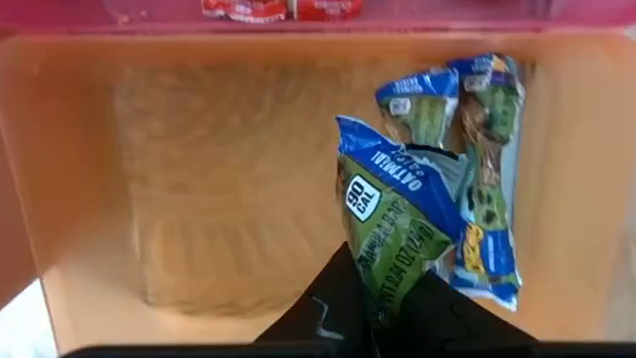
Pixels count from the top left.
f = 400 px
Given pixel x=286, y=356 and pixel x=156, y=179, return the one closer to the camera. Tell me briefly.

The nearer one is pixel x=286, y=356.

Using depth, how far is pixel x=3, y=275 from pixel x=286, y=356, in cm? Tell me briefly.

roughly 19 centimetres

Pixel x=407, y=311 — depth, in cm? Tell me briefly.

About 7 centimetres.

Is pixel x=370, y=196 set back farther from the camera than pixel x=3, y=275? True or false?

false

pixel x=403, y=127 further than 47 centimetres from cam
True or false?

false

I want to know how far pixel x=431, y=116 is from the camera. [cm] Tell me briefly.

Roughly 18 centimetres from the viewpoint.

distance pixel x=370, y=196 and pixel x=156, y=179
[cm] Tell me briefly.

Approximately 19 centimetres.

